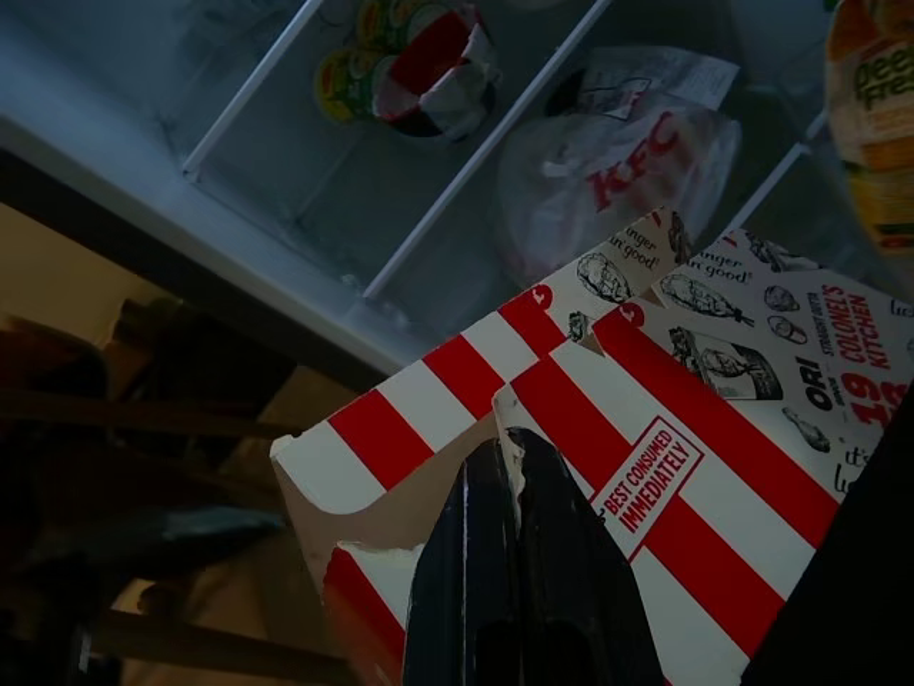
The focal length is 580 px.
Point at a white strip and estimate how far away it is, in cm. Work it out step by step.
Position in the image: (322, 465)
Endpoints: (300, 438), (357, 509)
Apparent size = √((357 − 300)² + (509 − 438)²) = 91 px
Real size ≈ 2.0 cm
Depth = focal length × real size ÷ apparent size = 580 × 2.0 ÷ 91 = 12.7 cm
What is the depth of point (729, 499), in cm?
13.3
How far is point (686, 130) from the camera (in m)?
0.424
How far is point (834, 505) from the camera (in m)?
0.144
